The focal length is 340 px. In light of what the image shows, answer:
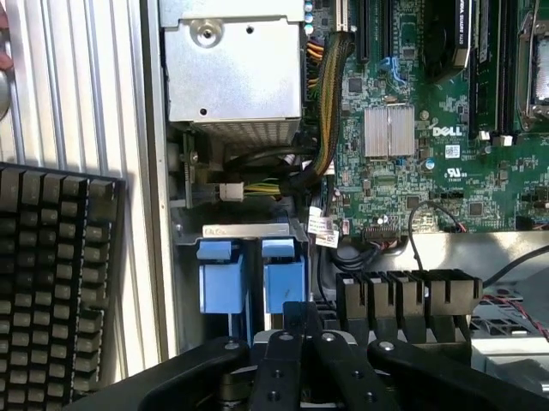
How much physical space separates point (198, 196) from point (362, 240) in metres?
0.18

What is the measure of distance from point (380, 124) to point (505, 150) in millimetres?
120

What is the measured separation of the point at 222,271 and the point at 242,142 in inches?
3.72

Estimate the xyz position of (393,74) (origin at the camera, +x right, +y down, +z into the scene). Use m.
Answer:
(0.104, -0.118, 0.292)

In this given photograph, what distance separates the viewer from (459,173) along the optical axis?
0.31 m

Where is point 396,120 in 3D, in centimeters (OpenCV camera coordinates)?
(10.8, -7.9, 29.7)

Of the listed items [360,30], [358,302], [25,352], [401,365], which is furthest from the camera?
[25,352]

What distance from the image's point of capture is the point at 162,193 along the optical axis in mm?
160

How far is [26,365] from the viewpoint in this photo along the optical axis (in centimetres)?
31.8

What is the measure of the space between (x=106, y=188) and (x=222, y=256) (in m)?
0.19

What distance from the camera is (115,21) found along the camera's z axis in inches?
12.63

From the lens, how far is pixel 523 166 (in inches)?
12.05

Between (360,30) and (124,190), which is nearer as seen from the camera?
(360,30)

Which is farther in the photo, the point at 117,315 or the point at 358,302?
the point at 117,315

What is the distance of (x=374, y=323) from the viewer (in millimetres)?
243

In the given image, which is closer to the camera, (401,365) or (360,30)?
(401,365)

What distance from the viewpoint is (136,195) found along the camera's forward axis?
1.103ft

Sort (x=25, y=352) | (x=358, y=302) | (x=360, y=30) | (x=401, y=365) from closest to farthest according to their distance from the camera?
(x=401, y=365) < (x=358, y=302) < (x=360, y=30) < (x=25, y=352)

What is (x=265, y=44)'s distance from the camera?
156 millimetres

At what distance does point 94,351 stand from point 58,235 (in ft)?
0.38

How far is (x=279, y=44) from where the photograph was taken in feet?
0.51

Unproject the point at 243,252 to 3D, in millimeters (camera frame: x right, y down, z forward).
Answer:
(-17, 24, 190)

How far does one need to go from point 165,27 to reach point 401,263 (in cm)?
27.7
